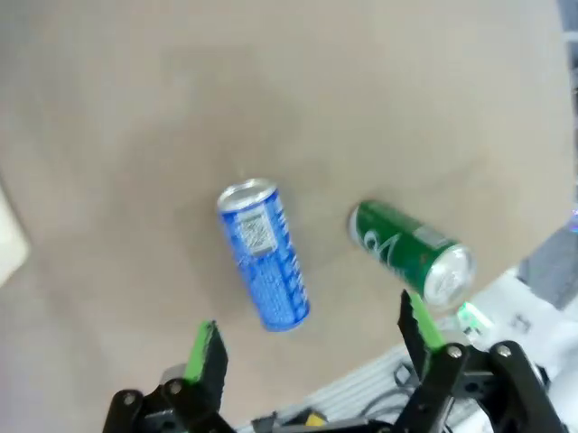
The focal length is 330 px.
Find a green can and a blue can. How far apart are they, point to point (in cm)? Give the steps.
Green can: at (413, 255), depth ≈ 24.0 cm
Blue can: at (264, 255), depth ≈ 26.7 cm
Difference in the image plane ≈ 11.6 cm
Depth difference = 26.7 − 24.0 = 2.7 cm
Straight-line distance = √(difference in the image plane² + depth difference²) = √(11.6² + 2.7²) = 11.9 cm
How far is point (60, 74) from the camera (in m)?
0.211
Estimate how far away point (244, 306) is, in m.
0.336
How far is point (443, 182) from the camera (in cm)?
36.4
